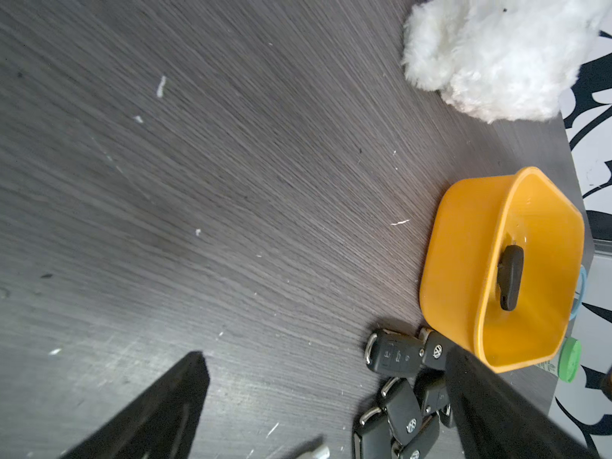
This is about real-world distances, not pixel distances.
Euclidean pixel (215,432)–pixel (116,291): 10.0 cm
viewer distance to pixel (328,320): 19.6 cm
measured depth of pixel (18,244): 11.2 cm
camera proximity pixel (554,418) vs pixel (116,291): pixel (116,291)
